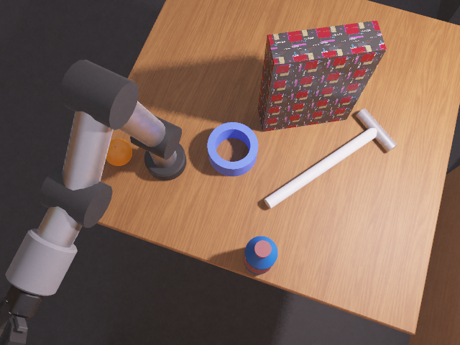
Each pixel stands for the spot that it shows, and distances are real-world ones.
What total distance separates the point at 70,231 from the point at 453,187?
1.589 m

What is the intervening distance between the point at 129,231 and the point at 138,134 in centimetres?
29.5

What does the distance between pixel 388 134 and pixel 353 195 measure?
0.163 metres

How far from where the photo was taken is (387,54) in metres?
1.062

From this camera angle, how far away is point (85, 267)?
5.782 feet

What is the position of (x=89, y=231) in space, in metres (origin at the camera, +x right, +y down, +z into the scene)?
(-0.589, 0.248, 1.811)

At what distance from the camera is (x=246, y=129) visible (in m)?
0.942

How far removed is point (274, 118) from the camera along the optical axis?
36.75 inches

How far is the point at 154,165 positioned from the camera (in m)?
0.928

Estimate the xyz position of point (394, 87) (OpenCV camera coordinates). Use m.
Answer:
(0.394, -0.203, 1.032)

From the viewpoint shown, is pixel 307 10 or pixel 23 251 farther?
pixel 307 10

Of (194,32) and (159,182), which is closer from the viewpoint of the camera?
(159,182)

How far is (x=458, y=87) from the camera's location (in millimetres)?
1032

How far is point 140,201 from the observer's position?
0.938 metres

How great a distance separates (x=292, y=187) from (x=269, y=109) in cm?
17.3

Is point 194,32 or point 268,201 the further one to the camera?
point 194,32

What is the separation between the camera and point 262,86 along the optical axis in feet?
2.919
